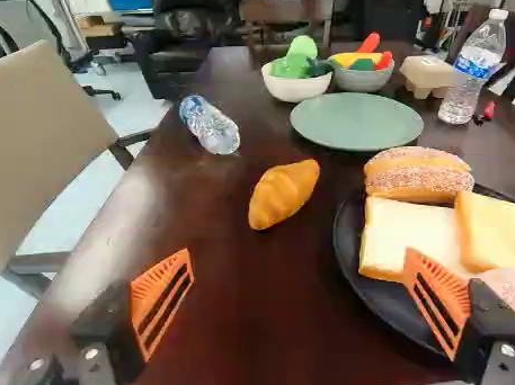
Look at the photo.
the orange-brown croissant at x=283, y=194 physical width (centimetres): 6.6
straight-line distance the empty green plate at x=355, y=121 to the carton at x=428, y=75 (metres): 0.231
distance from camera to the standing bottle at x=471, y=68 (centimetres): 47.0
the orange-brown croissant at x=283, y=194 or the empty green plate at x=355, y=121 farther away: empty green plate
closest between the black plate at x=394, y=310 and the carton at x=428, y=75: black plate
